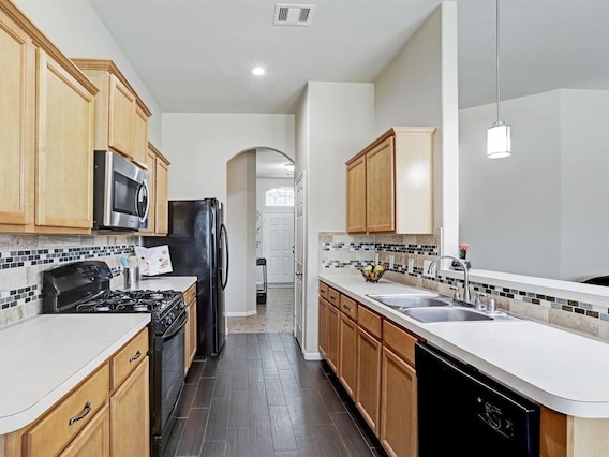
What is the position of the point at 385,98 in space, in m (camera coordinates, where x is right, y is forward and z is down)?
(0.81, 3.94, -1.31)

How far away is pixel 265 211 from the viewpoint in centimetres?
1007

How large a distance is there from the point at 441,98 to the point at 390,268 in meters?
1.62

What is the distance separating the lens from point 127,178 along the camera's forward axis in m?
2.25

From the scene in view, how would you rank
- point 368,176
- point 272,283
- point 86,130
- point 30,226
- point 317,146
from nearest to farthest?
point 30,226 → point 86,130 → point 368,176 → point 317,146 → point 272,283

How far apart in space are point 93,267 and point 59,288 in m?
0.54

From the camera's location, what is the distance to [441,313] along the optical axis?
2.34m

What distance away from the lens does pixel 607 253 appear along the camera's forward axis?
14.5 feet

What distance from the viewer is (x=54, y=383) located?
1.08 m

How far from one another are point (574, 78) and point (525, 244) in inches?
70.8

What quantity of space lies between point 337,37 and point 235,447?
10.3 feet

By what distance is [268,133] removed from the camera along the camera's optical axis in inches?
202

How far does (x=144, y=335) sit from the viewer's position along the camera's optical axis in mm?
1993

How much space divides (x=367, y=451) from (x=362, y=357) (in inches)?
21.4

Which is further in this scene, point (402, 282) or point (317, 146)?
point (317, 146)

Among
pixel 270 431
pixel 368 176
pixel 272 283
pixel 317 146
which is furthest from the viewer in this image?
pixel 272 283

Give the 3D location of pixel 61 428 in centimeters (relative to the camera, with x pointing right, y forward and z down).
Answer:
(-70, 110, 58)

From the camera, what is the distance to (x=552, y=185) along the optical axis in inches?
173

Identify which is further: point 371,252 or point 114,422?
point 371,252

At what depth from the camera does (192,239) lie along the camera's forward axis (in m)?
4.04

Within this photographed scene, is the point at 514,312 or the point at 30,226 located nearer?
the point at 30,226

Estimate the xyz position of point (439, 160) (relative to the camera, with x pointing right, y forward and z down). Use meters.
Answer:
(0.96, 2.83, -0.49)

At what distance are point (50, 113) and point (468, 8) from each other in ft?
9.25
